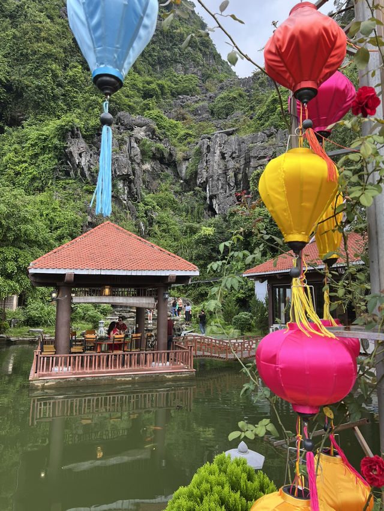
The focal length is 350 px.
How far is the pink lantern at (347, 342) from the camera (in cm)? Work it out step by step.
Endpoints: (322, 319), (358, 356)
True size ≈ 25.0 cm
Size in the image = √((358 - 322)² + (356 - 319)²) = 52 px
Depth = focal length × true size / size in the image = 350 × 25.0 / 52 = 168.3 cm
